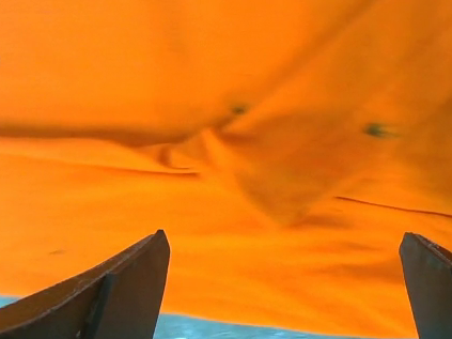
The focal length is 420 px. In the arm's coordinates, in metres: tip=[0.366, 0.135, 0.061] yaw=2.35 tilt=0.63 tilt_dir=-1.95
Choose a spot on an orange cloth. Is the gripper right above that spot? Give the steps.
Orange cloth: pixel (287, 98)
Going straight down, the gripper lands at: (312, 203)
Gap right in the picture ≈ -0.010 m
Gap up in the picture ≈ 0.047 m
Picture right, in the arm's axes = (cos(yaw), sin(yaw)) = (cos(2.35), sin(2.35)) = (-0.703, 0.711)
Picture up, in the arm's axes = (-sin(yaw), cos(yaw)) = (-0.711, -0.703)
Move = gap right · picture right + gap up · picture up = -0.010 · (-0.703, 0.711) + 0.047 · (-0.711, -0.703) = (-0.026, -0.040) m
Goal = tip + move = (0.366, 0.135) + (-0.026, -0.040) = (0.340, 0.095) m
Distance to move = √((-0.026)² + (-0.040)²) = 0.048 m
Lined up (within 0.02 m)? 0.048 ≥ 0.02, so no
